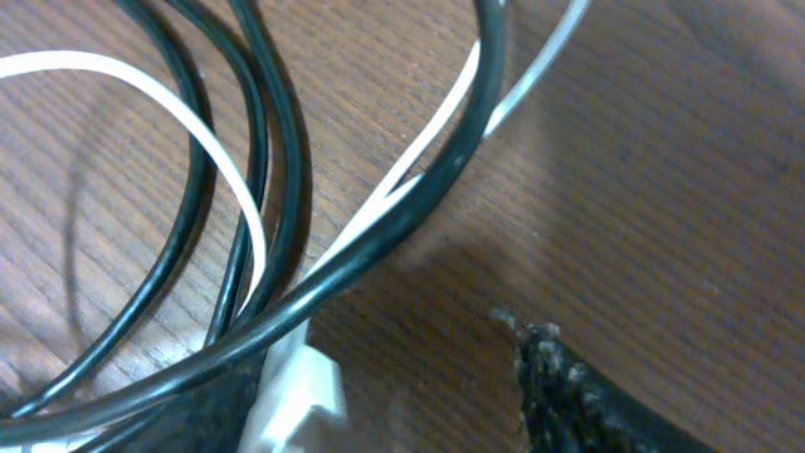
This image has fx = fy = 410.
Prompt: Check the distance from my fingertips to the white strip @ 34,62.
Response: 0.136 m.

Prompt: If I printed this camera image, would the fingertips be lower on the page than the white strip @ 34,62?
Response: Yes.

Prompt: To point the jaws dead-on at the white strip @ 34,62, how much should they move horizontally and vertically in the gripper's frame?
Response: 0.107 m left; 0.065 m up.

